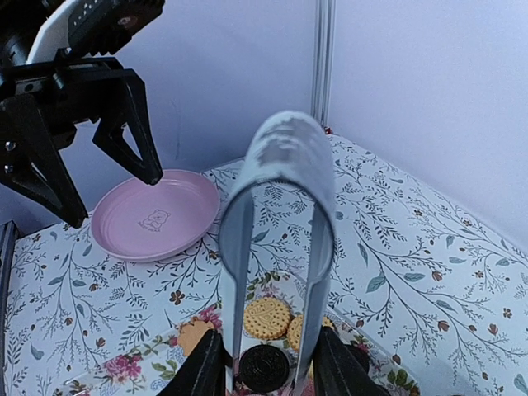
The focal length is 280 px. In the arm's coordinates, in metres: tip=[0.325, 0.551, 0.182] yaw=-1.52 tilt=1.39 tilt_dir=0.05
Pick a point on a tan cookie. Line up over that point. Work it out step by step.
Tan cookie: pixel (268, 317)
Spot straight below the gripper: below the picture
Offset right in the picture ≈ 0.001 m
Offset up in the picture ≈ 0.098 m
Picture right, in the arm's axes = (cos(yaw), sin(yaw)) = (cos(-1.52), sin(-1.52)) = (0.051, -0.999)
Picture up, in the arm's axes = (-sin(yaw), cos(yaw)) = (0.999, 0.051)
Move = offset right * picture right + offset up * picture up = 0.001 * (0.051, -0.999) + 0.098 * (0.999, 0.051) = (0.098, 0.004) m
New position = tip + move = (0.325, 0.551) + (0.098, 0.004) = (0.423, 0.555) m
Length of the move = sqrt(0.098^2 + 0.004^2) = 0.098 m
Lined up already (within 0.02 m)? 0.098 >= 0.02, so no
